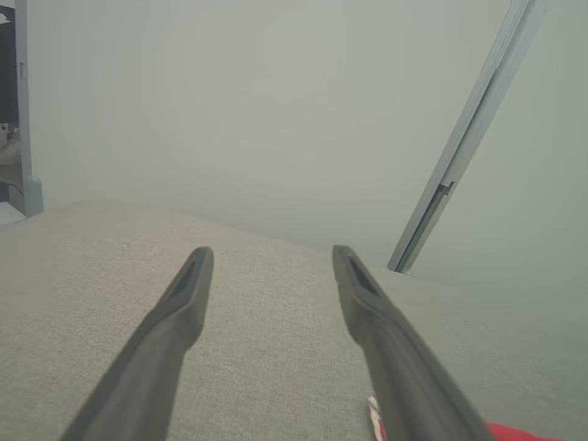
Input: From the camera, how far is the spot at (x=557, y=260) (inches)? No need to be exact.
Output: 32 in.
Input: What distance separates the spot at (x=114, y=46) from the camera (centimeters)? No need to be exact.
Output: 60 cm.
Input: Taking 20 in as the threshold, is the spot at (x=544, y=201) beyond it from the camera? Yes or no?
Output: Yes.
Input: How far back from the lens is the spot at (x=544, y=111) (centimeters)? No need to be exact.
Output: 68 cm.
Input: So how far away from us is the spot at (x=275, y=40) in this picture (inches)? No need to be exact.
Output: 24 in.
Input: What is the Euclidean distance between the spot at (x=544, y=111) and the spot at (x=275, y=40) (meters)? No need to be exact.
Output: 0.61 m.
